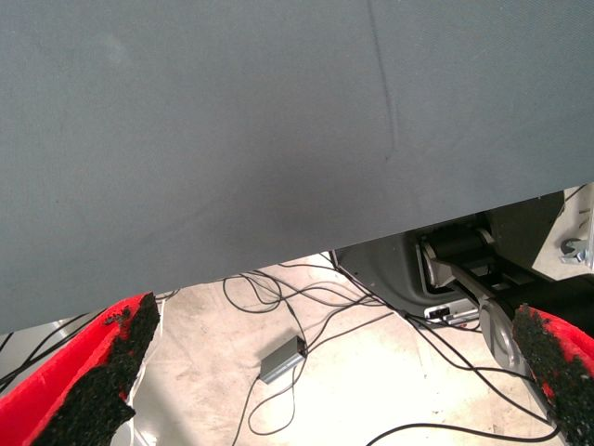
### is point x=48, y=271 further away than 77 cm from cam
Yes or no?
no

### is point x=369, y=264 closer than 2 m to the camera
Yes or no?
yes

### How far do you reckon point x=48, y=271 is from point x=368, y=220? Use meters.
approx. 0.285 m

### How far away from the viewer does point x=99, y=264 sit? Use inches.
approx. 12.4 in

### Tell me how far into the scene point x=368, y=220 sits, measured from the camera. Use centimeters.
approx. 31.1 cm

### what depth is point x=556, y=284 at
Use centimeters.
approx. 59.3 cm

